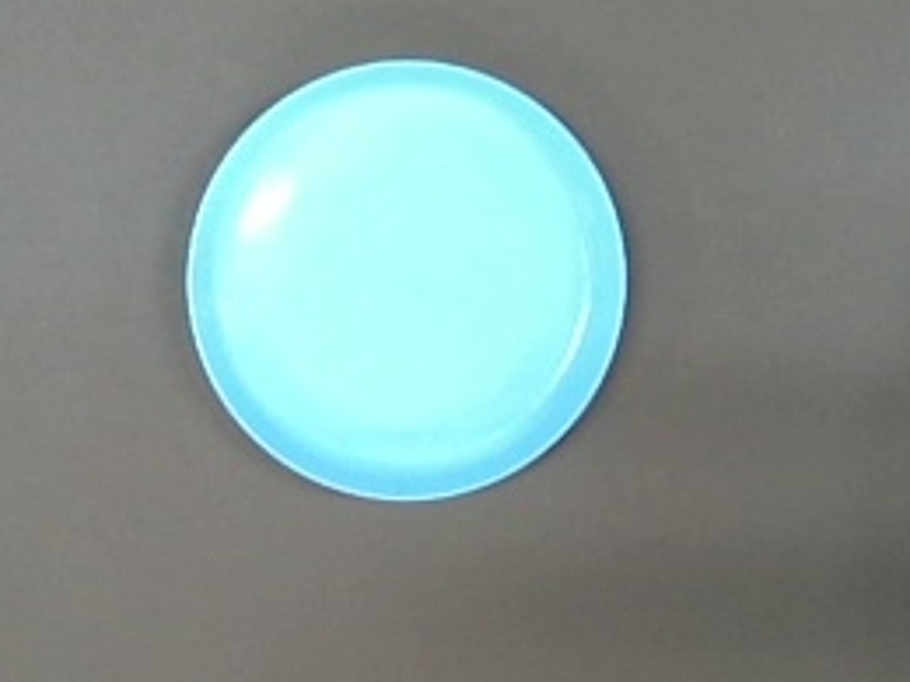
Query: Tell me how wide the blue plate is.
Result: 18.8 cm
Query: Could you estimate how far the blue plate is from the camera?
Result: 58.9 cm
